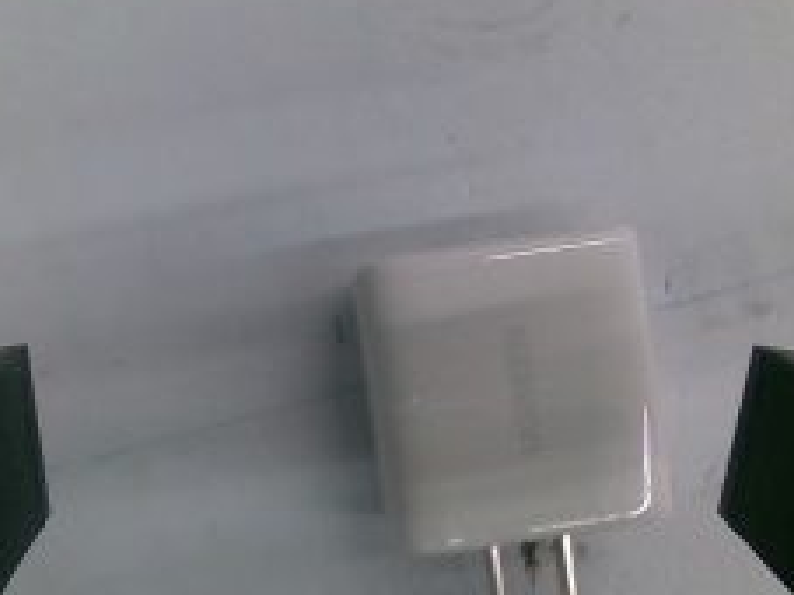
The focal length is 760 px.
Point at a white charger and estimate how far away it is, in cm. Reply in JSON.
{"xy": [501, 327], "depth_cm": 14.6}
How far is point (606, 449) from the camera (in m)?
0.15
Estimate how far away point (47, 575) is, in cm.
15.0
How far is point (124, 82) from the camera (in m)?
0.15
